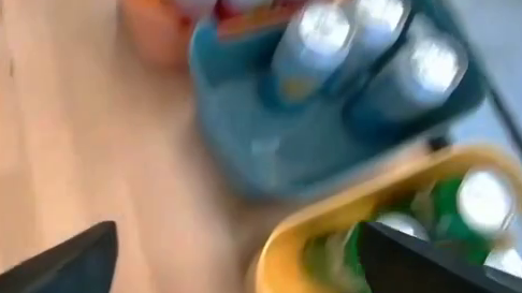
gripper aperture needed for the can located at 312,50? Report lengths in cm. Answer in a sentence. To grasp the can located at 312,50, the gripper must open about 6.3 cm.
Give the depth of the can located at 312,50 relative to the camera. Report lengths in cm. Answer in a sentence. From where the picture was taken, the can located at 312,50 is about 32.5 cm away.
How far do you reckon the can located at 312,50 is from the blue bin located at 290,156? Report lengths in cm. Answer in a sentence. Measured in 3D, the distance from the can located at 312,50 to the blue bin located at 290,156 is 13.5 cm.
